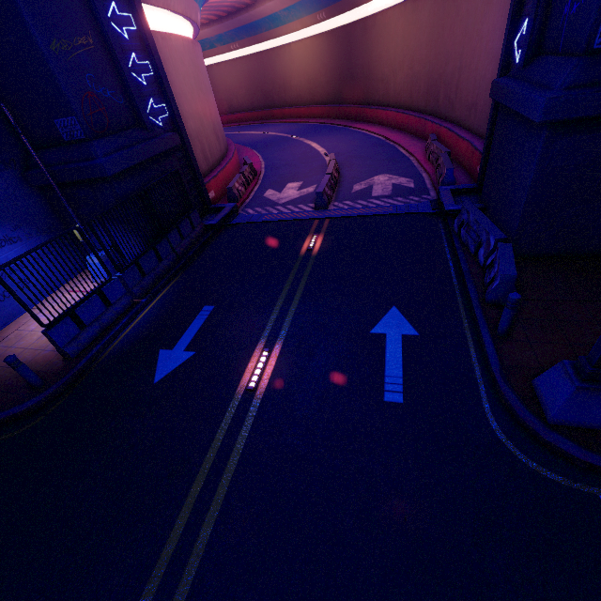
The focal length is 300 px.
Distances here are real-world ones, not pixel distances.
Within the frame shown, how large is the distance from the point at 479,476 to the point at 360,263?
671cm

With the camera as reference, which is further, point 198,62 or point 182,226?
point 198,62

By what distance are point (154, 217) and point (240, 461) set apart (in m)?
10.2

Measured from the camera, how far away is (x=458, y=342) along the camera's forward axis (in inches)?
268

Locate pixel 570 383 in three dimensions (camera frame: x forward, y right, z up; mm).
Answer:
(4656, 4183, -1288)

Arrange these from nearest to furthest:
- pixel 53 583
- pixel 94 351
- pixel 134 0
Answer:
pixel 53 583 < pixel 94 351 < pixel 134 0

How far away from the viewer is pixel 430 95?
1983 cm

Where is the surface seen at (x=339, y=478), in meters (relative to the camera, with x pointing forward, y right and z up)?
(5.01, 0.65, -2.97)

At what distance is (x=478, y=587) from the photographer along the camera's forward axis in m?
3.77

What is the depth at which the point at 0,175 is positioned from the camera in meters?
10.0

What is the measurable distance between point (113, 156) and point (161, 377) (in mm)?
7622

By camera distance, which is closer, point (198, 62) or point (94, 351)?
point (94, 351)

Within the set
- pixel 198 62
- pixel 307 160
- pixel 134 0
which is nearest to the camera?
pixel 134 0

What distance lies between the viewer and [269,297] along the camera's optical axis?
9.38 metres

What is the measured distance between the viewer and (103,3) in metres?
10.2

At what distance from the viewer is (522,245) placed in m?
8.33

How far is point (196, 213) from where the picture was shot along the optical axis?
13477 mm

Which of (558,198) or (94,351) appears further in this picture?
(94,351)

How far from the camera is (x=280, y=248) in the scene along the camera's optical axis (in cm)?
1182

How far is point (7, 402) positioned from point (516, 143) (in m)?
14.8

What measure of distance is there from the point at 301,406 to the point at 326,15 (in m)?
37.4

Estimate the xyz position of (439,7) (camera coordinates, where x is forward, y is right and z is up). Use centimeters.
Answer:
(1714, 790, 1674)

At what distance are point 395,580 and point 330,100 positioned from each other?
133 feet
